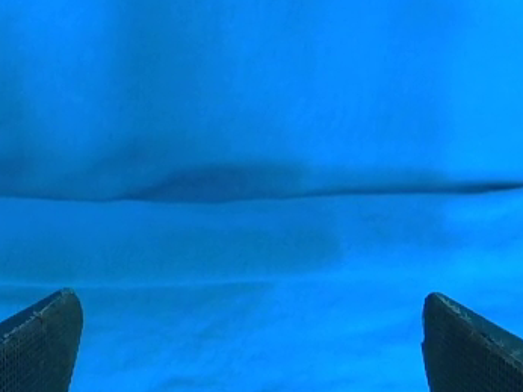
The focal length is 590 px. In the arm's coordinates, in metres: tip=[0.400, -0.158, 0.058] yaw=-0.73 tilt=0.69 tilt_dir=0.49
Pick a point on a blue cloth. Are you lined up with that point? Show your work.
Blue cloth: pixel (259, 105)
Where the gripper would land, going straight down: (216, 268)
Error right in the picture ≈ 0.013 m
Error up in the picture ≈ 0.050 m
Picture right, in the arm's axes = (cos(yaw), sin(yaw)) = (cos(-0.73), sin(-0.73)) = (0.745, -0.667)
Picture up, in the arm's axes = (-sin(yaw), cos(yaw)) = (0.667, 0.745)
Move = error right · picture right + error up · picture up = 0.013 · (0.745, -0.667) + 0.050 · (0.667, 0.745) = (0.043, 0.029) m
New position = tip + move = (0.400, -0.158) + (0.043, 0.029) = (0.443, -0.129) m
Distance to move = √(0.043² + 0.029²) = 0.052 m
Lined up (within 0.02 m)? 0.052 ≥ 0.02, so no
